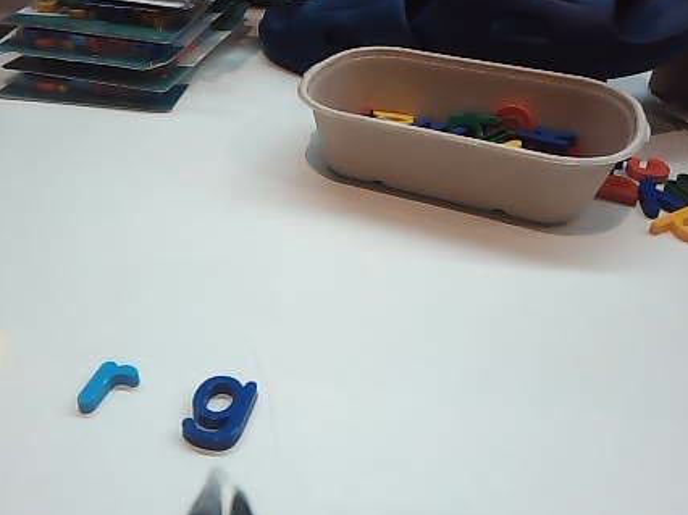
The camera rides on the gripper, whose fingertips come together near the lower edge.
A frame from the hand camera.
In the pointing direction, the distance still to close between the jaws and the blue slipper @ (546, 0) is 406 millimeters.
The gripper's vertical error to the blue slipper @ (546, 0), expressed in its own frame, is 40 millimeters down.
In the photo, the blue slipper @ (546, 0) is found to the right of the gripper.
